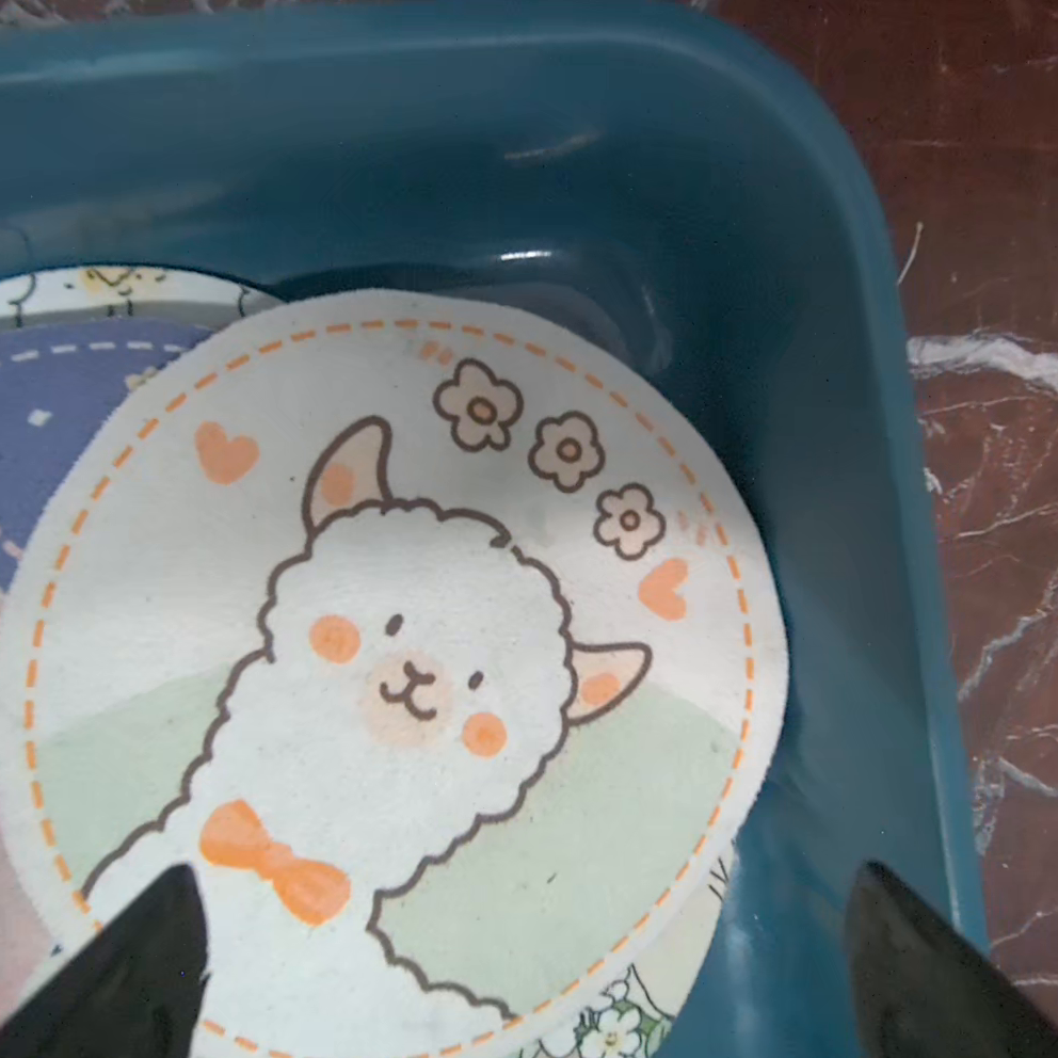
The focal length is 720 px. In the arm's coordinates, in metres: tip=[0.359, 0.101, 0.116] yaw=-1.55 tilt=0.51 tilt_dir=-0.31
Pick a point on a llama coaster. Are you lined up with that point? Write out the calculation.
Llama coaster: at (389, 682)
Spot straight below the gripper: (469, 731)
Error right in the picture ≈ -0.018 m
Error up in the picture ≈ 0.011 m
Picture right, in the arm's axes = (cos(yaw), sin(yaw)) = (cos(-1.55), sin(-1.55)) = (0.021, -1.000)
Picture up, in the arm's axes = (-sin(yaw), cos(yaw)) = (1.000, 0.021)
Move = error right × picture right + error up × picture up = -0.018 × (0.021, -1.000) + 0.011 × (1.000, 0.021) = (0.011, 0.018) m
New position = tip + move = (0.359, 0.101) + (0.011, 0.018) = (0.370, 0.119) m
Length of the move = √(0.011² + 0.018²) = 0.021 m
Lined up (within 0.02 m)? 0.021 ≥ 0.02, so no
